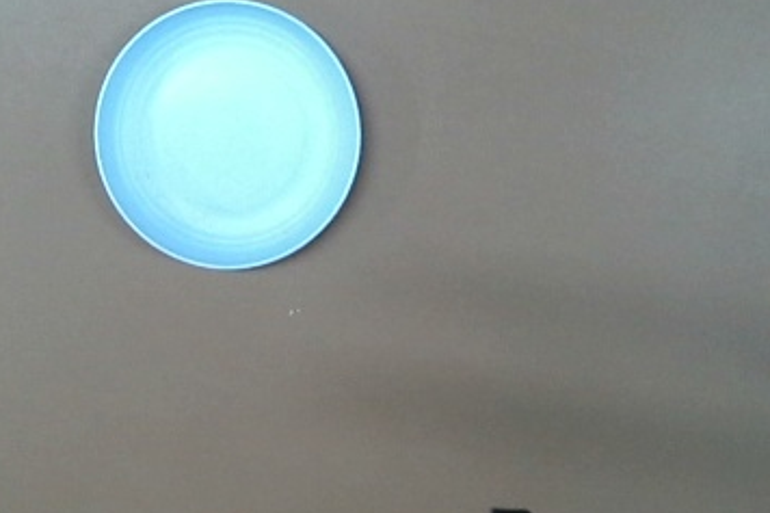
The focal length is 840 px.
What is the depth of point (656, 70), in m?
0.619
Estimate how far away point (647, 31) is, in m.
0.616
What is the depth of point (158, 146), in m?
0.643
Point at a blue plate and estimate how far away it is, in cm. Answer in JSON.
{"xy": [228, 113], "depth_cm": 63.8}
